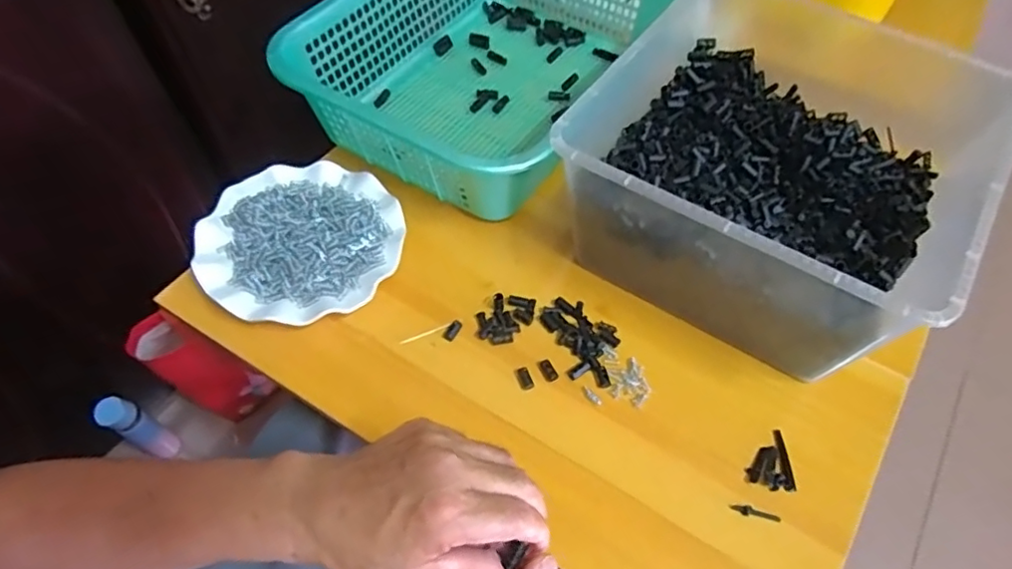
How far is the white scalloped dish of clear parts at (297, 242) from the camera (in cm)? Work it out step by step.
Endpoints: (193, 239), (405, 239)
True span ≈ 19.6 cm
Span in pixels = 405 - 193 = 212 px
Focal length ≈ 580 px
Distance from the camera = focal length × true span / span in pixels = 580 × 19.6 / 212 = 53.6 cm
